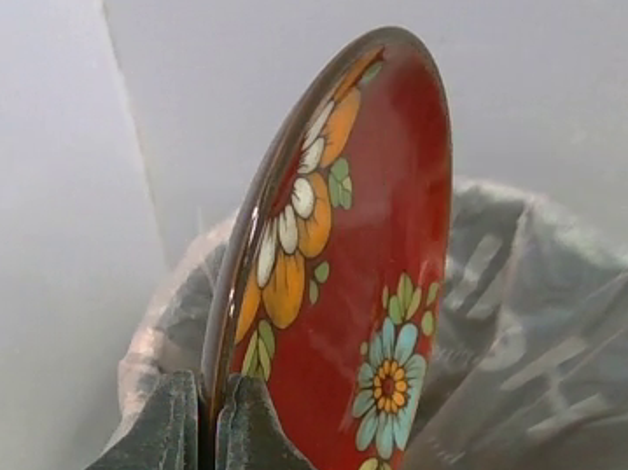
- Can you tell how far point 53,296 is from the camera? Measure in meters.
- 0.441 m
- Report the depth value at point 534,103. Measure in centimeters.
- 35.8 cm
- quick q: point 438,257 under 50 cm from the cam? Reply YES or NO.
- YES
